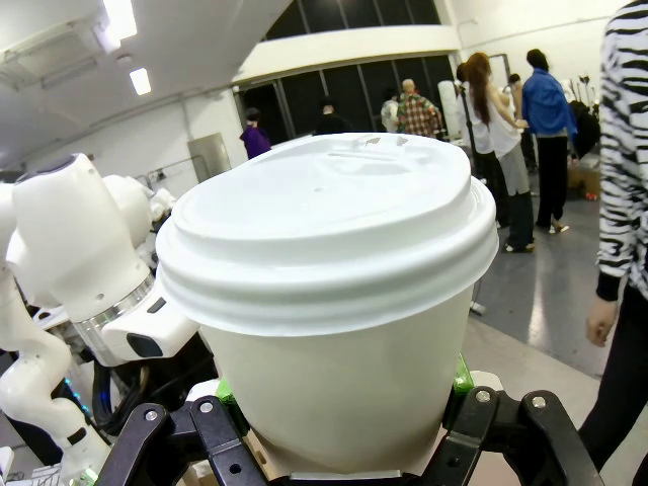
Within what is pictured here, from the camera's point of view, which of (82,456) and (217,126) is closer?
(82,456)

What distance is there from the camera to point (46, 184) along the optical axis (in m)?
0.226

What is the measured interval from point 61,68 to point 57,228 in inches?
124.17

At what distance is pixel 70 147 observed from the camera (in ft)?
15.872

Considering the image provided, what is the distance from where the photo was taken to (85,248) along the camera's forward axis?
9.66 inches

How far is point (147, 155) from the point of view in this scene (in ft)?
17.472

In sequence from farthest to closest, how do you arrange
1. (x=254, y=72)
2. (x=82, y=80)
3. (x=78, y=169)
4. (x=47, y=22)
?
(x=254, y=72), (x=82, y=80), (x=47, y=22), (x=78, y=169)

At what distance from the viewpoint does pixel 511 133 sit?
2.426m

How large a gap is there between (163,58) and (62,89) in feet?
3.686

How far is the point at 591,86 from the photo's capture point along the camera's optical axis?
11.848 ft

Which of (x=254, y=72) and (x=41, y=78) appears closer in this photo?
(x=41, y=78)

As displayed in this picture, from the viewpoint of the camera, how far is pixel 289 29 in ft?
17.692

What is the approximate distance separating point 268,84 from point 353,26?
1.869 metres

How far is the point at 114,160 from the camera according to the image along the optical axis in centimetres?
516.2

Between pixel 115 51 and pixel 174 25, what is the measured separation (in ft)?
1.851

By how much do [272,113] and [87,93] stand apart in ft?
10.575

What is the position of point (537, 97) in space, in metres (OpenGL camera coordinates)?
(1.759, 1.267, -2.502)

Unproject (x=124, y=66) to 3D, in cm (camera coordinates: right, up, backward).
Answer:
(-197.6, 182.2, -293.2)

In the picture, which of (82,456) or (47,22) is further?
(47,22)

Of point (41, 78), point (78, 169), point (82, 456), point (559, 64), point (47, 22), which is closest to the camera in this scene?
point (78, 169)

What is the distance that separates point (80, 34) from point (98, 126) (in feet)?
12.197

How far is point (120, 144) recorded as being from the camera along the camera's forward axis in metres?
5.143

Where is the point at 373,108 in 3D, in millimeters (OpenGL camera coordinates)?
(889, 2591, -6339)
